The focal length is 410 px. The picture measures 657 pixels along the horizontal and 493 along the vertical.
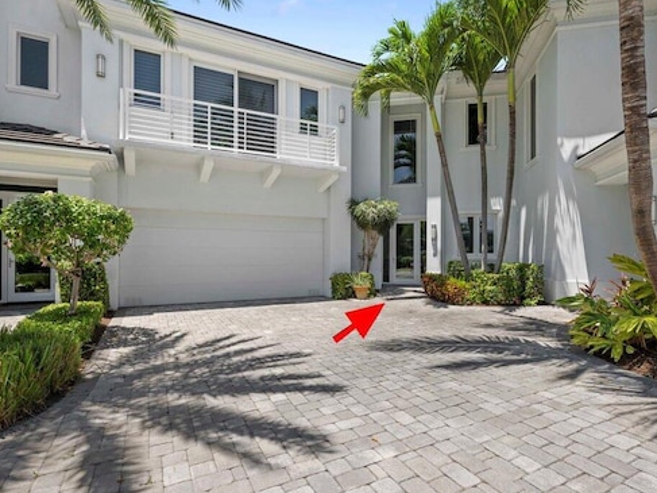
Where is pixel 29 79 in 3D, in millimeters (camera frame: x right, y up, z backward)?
(-8256, 4612, -11575)

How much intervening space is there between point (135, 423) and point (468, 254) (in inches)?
551

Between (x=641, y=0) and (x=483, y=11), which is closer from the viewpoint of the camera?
(x=641, y=0)

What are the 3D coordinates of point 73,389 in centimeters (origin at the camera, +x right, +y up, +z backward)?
(-314, -177, -508)

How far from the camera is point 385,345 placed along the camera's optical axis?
7.18m

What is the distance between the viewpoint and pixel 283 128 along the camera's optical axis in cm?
1315

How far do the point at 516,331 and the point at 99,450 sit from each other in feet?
23.8

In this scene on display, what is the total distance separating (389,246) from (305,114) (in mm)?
6351

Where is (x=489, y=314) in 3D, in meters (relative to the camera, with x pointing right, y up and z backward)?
(4.07, -1.71, -10.17)

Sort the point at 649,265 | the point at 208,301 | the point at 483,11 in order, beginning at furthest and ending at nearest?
1. the point at 208,301
2. the point at 483,11
3. the point at 649,265

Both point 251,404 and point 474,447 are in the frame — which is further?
point 251,404

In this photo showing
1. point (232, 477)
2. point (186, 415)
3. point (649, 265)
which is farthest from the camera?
point (649, 265)

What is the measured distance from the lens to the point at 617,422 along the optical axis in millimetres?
3933

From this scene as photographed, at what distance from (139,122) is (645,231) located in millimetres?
11458

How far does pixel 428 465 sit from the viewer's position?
325cm

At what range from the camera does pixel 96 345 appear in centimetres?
719

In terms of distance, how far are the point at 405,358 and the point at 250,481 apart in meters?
3.71

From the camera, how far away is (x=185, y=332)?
824cm

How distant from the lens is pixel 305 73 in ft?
44.7

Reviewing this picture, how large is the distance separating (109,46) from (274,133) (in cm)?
478

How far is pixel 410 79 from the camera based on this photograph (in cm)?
1190

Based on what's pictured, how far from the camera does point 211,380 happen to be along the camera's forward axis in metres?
5.34

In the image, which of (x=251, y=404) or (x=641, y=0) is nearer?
(x=251, y=404)
